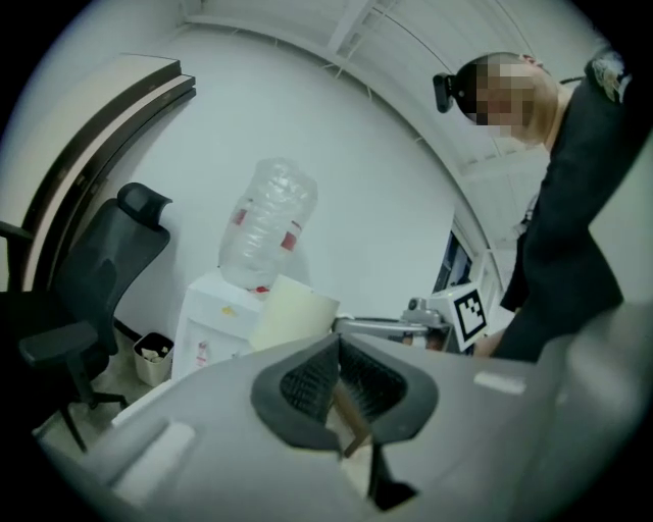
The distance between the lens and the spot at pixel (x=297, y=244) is 90.9 centimeters.
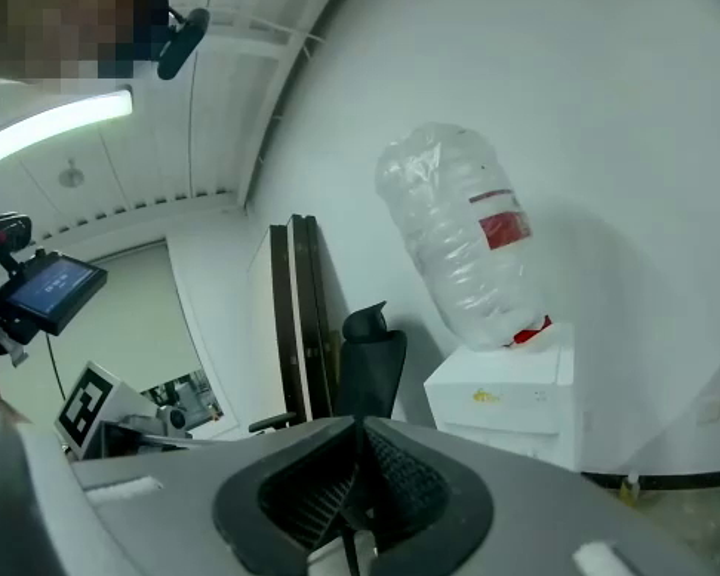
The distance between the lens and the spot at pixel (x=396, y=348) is 83.0 centimeters.
